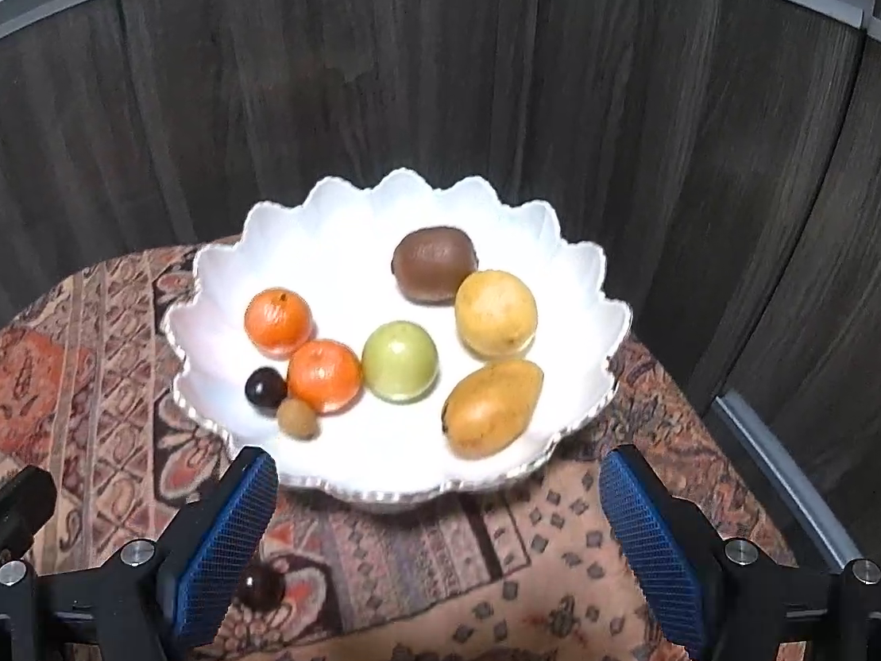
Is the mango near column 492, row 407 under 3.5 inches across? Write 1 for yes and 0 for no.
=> 1
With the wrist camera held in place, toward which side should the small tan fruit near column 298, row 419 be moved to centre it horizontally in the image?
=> right
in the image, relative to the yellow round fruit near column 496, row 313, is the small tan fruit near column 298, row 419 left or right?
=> left
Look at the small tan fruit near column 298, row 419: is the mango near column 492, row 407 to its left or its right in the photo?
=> right
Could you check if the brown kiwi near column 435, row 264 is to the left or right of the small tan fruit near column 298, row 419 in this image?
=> right
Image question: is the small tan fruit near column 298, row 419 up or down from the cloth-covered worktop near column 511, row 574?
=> up
